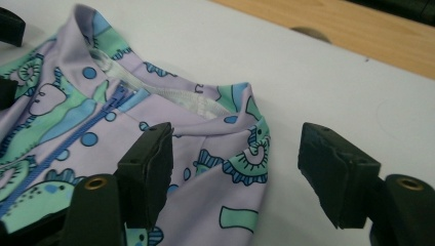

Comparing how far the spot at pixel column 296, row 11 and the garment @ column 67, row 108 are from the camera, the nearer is the garment @ column 67, row 108.
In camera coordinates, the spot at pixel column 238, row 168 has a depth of 8.9 centimeters.
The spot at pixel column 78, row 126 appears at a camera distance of 12.0 centimeters.
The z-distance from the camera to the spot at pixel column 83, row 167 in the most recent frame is 10.8 centimeters.
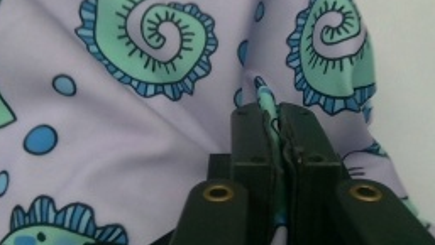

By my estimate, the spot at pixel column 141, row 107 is 15.2 centimeters from the camera.
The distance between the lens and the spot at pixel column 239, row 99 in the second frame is 14.8 centimeters.
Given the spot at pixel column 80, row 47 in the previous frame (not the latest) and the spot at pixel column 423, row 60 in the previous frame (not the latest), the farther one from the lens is the spot at pixel column 423, row 60 in the previous frame (not the latest).
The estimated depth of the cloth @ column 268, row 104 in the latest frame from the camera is 12.6 centimeters.
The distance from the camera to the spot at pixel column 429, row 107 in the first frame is 14.6 centimeters.
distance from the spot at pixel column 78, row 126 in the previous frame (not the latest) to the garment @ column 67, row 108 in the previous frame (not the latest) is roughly 1.7 centimeters
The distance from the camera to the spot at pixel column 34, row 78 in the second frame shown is 16.5 centimeters.
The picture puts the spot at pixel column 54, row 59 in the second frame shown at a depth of 16.6 centimeters.
